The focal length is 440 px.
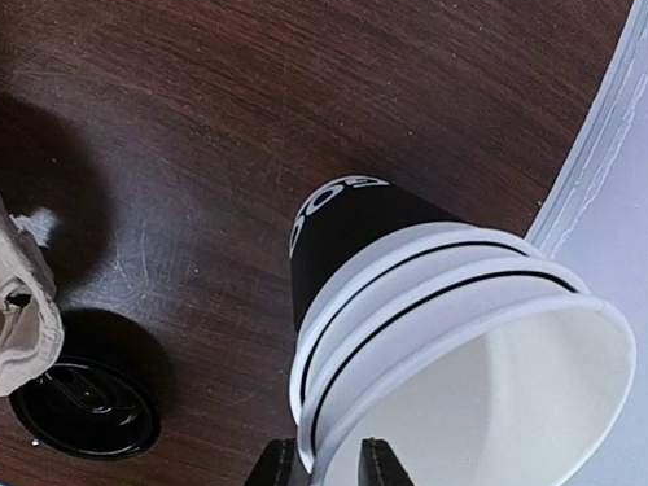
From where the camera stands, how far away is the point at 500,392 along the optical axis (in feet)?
0.420

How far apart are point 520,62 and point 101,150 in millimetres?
213

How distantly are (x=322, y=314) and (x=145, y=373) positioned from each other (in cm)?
17.1

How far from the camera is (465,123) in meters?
0.209

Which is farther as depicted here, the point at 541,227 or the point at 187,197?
the point at 541,227

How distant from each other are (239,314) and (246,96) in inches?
4.35

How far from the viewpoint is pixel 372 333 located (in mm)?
87

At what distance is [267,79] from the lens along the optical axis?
18.4cm

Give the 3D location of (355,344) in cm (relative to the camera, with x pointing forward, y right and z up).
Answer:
(8.8, 0.6, -2.1)

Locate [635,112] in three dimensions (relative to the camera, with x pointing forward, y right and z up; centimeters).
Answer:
(25.4, 22.7, 9.3)

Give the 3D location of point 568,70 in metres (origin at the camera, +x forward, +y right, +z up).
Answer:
(0.208, 0.138, 0.096)

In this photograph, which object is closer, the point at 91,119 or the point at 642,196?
the point at 91,119

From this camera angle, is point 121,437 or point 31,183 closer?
point 31,183

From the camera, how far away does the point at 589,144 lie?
25.9 centimetres

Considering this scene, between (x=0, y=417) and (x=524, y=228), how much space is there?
1.180 feet

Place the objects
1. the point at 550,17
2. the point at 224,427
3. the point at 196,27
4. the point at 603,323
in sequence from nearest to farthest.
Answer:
the point at 603,323, the point at 196,27, the point at 550,17, the point at 224,427

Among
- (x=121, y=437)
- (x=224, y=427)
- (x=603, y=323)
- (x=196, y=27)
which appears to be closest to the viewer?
(x=603, y=323)

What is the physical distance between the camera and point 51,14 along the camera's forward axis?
151mm

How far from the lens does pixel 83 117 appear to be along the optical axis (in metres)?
0.172

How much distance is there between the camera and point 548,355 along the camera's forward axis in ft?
0.381

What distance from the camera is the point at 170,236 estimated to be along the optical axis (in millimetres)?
203

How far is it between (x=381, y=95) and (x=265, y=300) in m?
0.118

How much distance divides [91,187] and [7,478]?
10.27 inches
